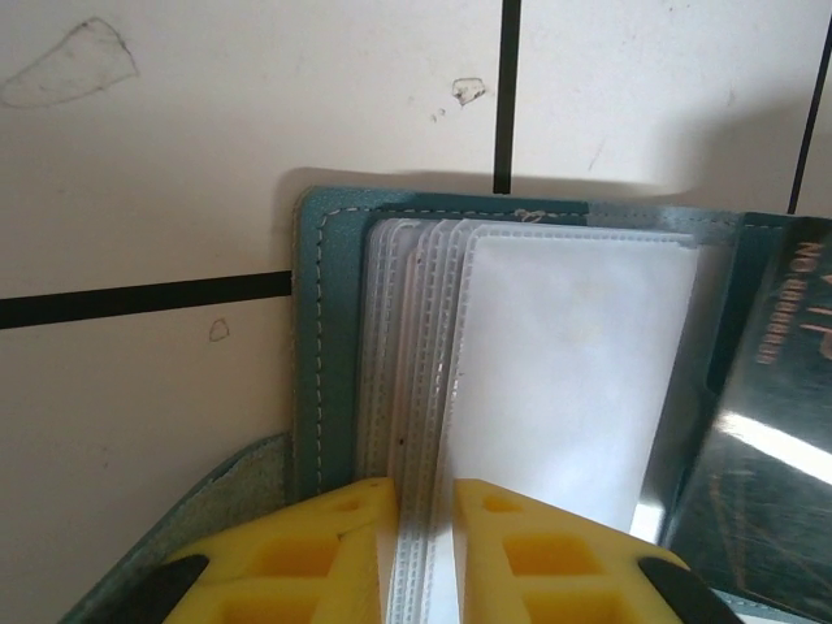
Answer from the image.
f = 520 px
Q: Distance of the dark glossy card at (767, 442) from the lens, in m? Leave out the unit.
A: 0.106
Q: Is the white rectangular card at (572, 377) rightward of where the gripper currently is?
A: yes
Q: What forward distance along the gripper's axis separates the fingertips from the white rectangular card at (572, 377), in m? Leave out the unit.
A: 0.013
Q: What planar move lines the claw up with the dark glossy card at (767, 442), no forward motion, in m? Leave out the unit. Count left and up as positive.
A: [-0.072, 0.002]
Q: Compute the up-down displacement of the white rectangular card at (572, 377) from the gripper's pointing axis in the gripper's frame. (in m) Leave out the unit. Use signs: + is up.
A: 0.019
